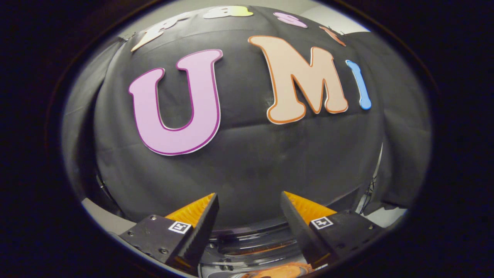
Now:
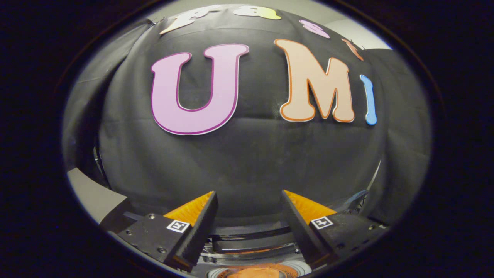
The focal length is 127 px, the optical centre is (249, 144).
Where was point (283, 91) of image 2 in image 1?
[268, 92]
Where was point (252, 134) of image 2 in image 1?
[243, 144]
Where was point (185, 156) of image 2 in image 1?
[182, 175]
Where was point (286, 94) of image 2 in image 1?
[271, 95]
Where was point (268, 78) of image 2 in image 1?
[248, 81]
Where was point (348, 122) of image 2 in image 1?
[342, 112]
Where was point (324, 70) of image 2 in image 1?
[307, 61]
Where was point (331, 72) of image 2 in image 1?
[315, 63]
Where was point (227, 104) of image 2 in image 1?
[211, 117]
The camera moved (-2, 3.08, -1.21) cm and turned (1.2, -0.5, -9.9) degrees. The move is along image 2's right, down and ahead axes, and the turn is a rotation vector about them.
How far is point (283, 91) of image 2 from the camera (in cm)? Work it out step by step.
In image 1: (268, 92)
Lens distortion: too large to triangulate
Depth by eye ~ 29.9 cm
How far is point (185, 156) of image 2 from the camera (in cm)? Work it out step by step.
In image 1: (182, 175)
Lens distortion: too large to triangulate
Depth by eye ~ 31.1 cm
